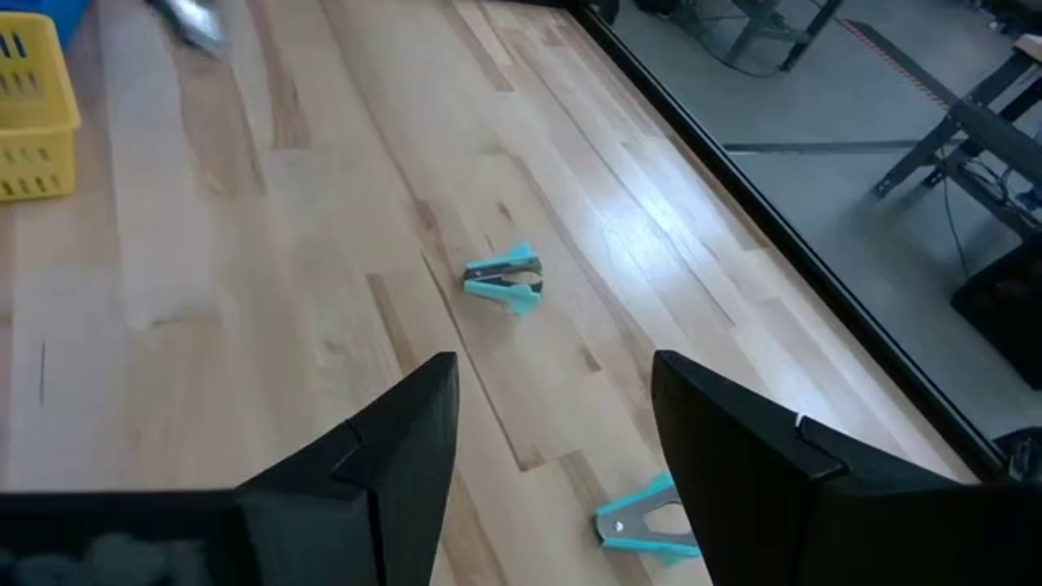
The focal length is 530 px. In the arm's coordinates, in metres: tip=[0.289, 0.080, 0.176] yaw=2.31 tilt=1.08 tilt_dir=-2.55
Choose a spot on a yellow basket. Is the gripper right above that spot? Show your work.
Yellow basket: pixel (38, 100)
Where the gripper would land: (436, 583)
Error right in the picture: about -0.292 m
Error up in the picture: about 0.260 m
Picture right, in the arm's axes = (cos(yaw), sin(yaw)) = (cos(2.31), sin(2.31)) = (-0.674, 0.739)
Picture up, in the arm's axes = (-sin(yaw), cos(yaw)) = (-0.739, -0.674)
Move = error right * picture right + error up * picture up = -0.292 * (-0.674, 0.739) + 0.260 * (-0.739, -0.674) = (0.005, -0.391) m
Goal = tip + move = (0.289, 0.080) + (0.005, -0.391) = (0.294, -0.311) m
Length of the move = sqrt(0.005^2 + (-0.391)^2) = 0.391 m
Lined up (within 0.02 m)? 0.391 >= 0.02, so no
